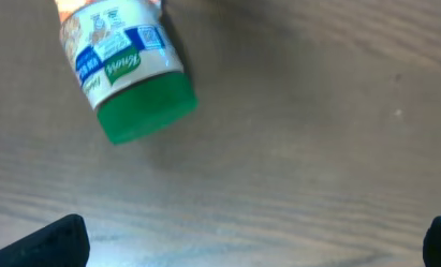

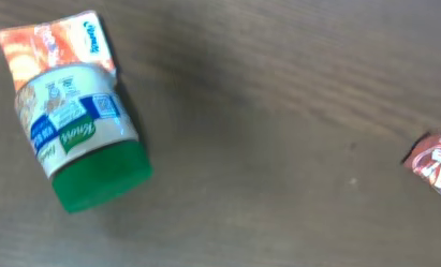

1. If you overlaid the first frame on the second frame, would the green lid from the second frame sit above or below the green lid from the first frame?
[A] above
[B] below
[B] below
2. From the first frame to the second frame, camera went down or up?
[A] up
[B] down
[A] up
